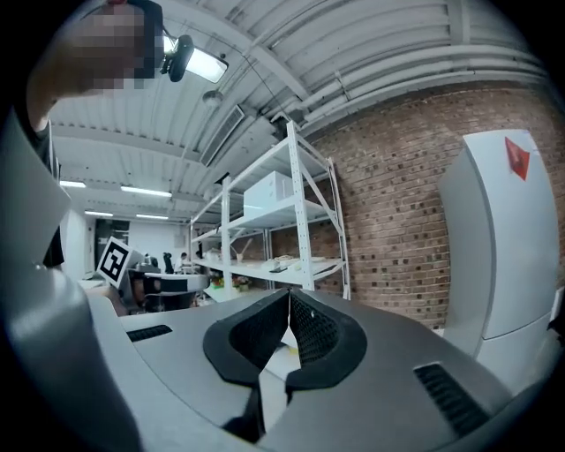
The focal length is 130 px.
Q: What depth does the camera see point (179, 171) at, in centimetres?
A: 225.7 cm, roughly.
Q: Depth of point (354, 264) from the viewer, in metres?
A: Roughly 1.067 m.
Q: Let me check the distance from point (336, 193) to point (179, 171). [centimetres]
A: It comes to 309.6 cm.
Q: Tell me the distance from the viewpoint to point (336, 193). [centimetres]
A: It's roughly 112.1 cm from the lens.
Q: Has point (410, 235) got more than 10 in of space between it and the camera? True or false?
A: True.
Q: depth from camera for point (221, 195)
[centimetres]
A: Maybe 143.8 cm.
